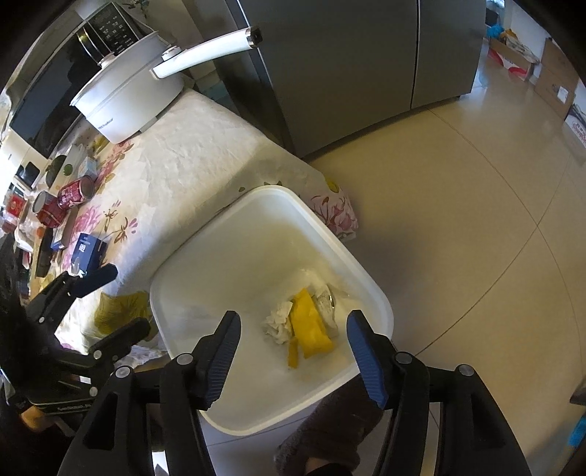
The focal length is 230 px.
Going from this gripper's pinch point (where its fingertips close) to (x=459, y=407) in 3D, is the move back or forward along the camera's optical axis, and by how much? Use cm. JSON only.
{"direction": "back", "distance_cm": 8.5}

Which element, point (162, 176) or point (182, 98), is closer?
point (162, 176)

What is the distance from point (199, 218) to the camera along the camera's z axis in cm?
22.0

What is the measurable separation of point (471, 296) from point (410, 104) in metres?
0.56

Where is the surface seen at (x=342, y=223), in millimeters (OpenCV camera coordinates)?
(83, -58, 379)

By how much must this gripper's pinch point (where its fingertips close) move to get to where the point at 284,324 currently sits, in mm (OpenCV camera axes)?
(-21, 90, 284)

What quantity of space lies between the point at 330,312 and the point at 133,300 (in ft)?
1.10

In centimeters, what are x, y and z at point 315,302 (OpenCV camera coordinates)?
(4.1, 8.7, 42.8)

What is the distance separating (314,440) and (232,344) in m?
0.34

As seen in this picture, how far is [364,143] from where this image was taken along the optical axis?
0.55m

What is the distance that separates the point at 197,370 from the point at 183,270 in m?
0.23

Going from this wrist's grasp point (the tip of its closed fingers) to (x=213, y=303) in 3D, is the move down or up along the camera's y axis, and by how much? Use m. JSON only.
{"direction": "down", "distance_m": 0.042}

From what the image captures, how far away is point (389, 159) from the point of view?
520mm

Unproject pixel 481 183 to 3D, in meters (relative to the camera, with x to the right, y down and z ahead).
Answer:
(0.512, -0.201, 0.437)

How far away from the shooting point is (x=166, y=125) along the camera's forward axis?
0.30 m

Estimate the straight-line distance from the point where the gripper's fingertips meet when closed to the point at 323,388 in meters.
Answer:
0.09

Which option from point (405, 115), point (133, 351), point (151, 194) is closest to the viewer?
point (151, 194)

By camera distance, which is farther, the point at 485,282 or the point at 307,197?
the point at 485,282

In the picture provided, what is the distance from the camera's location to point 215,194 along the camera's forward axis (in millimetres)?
213

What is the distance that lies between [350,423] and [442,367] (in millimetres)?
221

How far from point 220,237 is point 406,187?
0.45m

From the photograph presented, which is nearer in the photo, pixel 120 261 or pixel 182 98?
pixel 120 261

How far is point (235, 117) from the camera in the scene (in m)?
0.25

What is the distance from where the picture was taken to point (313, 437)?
0.30 m

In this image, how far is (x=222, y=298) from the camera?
376 mm

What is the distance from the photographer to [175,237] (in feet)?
0.70

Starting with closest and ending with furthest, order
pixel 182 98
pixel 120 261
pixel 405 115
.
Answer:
1. pixel 120 261
2. pixel 182 98
3. pixel 405 115
